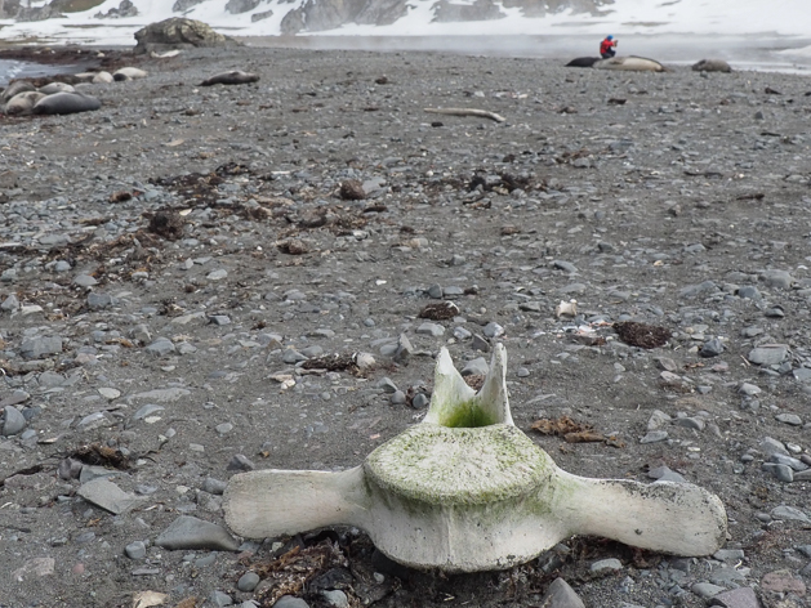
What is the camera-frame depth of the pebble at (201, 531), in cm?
336.1
